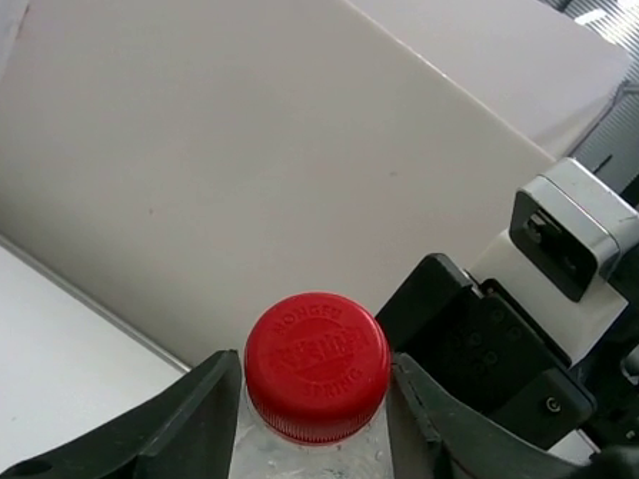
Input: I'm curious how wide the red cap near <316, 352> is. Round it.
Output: 3 cm or so.
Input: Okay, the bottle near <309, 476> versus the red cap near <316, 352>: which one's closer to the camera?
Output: The red cap, I think.
